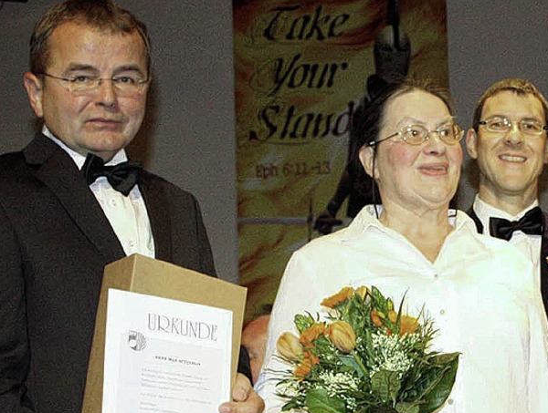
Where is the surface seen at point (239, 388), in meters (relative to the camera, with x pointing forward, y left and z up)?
(2.65, 0.08, -0.42)

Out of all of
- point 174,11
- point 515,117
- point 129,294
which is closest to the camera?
point 129,294

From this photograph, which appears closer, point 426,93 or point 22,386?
point 22,386

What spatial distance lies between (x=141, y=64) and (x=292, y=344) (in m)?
0.86

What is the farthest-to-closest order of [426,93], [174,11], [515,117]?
[174,11], [515,117], [426,93]

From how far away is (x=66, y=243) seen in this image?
274 centimetres

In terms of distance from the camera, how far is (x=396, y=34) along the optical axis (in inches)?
259

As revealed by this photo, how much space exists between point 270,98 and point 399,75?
2.43 ft

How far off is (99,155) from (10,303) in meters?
0.53

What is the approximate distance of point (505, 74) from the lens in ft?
21.8

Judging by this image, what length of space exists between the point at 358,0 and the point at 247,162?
1.13 metres

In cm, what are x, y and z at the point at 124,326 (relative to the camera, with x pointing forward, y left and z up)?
(247, 32, -26)

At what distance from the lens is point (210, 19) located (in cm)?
656

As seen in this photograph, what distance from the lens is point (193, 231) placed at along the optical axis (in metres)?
3.04

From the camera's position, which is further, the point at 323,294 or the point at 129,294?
the point at 323,294

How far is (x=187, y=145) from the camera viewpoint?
6496mm

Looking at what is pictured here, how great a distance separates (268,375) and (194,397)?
641 mm

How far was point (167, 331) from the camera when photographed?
2.50m

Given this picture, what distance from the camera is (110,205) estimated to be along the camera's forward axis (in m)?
2.95

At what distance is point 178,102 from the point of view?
6531 millimetres

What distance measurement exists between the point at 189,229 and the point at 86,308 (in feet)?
1.43

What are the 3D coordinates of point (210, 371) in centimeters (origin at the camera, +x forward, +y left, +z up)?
(255, 14, -37)

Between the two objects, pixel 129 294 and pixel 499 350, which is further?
pixel 499 350
